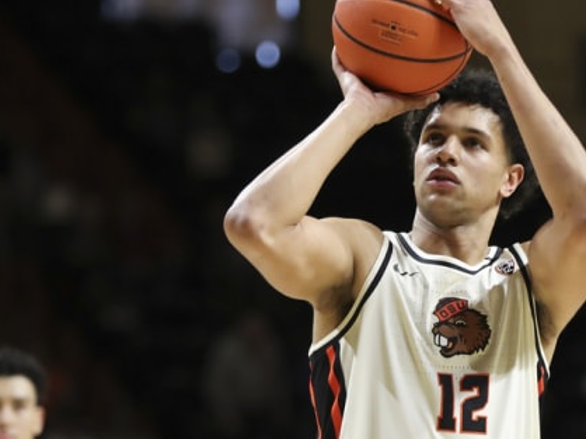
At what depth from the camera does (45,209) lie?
24.1m

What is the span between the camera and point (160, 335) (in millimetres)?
22490

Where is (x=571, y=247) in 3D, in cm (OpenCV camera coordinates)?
(56, 6, 627)

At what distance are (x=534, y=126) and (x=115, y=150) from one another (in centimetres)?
1909

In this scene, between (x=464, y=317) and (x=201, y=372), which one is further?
(x=201, y=372)

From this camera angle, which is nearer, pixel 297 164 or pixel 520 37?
pixel 297 164

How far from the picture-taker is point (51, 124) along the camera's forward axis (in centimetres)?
2530

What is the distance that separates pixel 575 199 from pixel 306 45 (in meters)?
22.0

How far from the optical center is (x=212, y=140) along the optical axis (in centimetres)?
2456

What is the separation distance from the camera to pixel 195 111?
25217 mm

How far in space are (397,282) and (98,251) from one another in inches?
696

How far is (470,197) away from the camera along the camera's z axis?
655 cm

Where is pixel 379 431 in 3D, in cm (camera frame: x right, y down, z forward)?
(17, 42, 619)

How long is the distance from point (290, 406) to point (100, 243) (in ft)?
11.9

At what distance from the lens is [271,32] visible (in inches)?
1130

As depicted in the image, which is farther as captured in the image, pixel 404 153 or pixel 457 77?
pixel 404 153

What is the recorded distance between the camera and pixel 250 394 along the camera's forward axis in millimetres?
20386

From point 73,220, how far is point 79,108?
4.66ft

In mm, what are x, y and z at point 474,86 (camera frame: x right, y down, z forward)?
(397, -291, 6810)

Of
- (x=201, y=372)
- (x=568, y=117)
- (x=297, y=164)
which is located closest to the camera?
(x=297, y=164)

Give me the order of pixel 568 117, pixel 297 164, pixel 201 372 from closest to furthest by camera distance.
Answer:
pixel 297 164
pixel 201 372
pixel 568 117

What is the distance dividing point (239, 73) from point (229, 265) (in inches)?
153

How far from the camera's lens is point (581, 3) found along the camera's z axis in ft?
87.0
